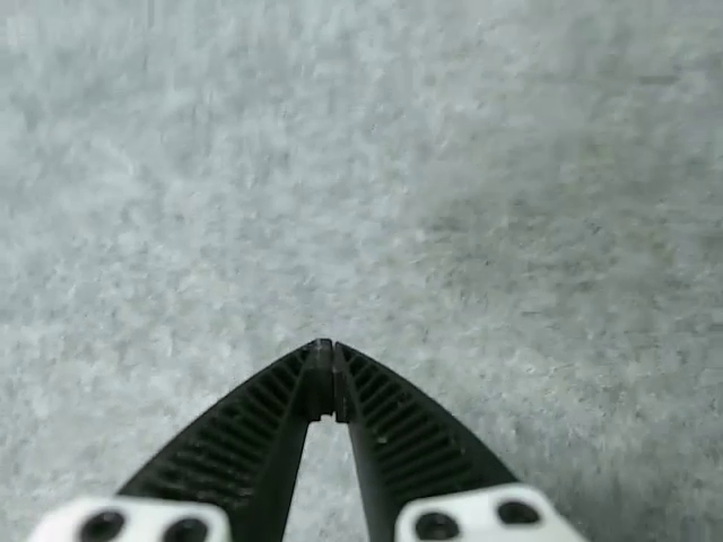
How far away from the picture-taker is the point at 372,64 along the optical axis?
7.08 inches

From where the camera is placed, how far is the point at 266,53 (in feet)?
0.601

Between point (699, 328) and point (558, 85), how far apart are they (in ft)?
0.316

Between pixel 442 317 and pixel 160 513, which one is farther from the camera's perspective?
pixel 442 317

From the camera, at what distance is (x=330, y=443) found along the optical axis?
0.626 feet

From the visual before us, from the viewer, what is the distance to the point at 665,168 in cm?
17.4

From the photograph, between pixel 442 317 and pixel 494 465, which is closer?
pixel 494 465

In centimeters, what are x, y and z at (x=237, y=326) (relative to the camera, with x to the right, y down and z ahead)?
(-4.2, 2.3, 19.2)

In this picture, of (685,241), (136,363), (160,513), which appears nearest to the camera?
(160,513)

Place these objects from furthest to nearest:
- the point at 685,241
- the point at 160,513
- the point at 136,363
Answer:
the point at 136,363, the point at 685,241, the point at 160,513

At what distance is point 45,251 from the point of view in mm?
198

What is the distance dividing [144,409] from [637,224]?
0.192 metres

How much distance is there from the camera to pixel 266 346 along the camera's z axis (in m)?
0.192

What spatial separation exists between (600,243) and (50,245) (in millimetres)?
202

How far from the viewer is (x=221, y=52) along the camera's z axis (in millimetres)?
185

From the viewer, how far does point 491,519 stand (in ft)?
0.237

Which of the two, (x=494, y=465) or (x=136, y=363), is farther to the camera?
(x=136, y=363)

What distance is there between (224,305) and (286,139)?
2.58 inches

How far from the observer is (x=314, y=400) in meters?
0.118

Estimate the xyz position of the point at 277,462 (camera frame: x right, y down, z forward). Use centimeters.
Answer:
(-1.3, 3.6, 9.3)

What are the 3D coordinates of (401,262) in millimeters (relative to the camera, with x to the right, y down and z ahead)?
(19, -1, 185)

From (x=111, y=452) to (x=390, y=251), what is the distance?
5.29 inches

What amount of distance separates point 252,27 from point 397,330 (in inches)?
4.71
